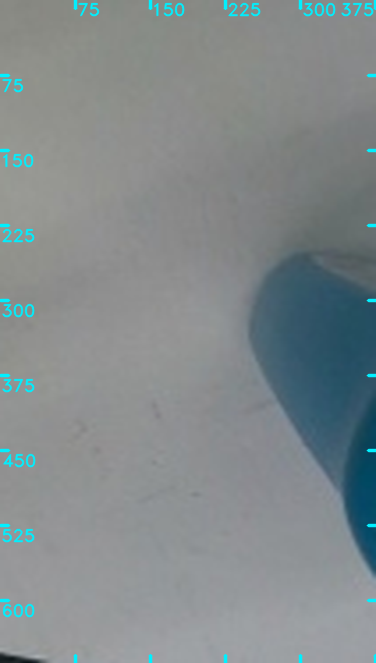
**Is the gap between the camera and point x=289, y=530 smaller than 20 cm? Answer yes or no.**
No.

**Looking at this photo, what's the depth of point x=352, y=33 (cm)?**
25.9

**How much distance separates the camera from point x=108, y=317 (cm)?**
28.0

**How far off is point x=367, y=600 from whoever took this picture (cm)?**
30.0

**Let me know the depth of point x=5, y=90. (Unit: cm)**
26.2

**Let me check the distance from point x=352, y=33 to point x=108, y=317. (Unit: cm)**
13.2

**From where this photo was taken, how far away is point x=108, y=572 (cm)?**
29.9

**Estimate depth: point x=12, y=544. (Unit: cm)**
29.7

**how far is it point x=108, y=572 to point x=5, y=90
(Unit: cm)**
18.0

